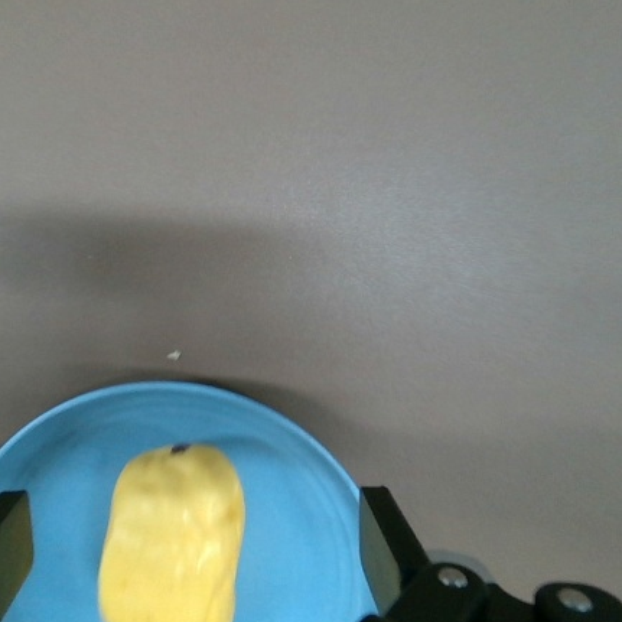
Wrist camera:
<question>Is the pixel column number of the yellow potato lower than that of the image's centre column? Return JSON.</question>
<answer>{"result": "yes"}</answer>
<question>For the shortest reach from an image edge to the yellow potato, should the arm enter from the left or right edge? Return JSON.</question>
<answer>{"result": "left"}</answer>
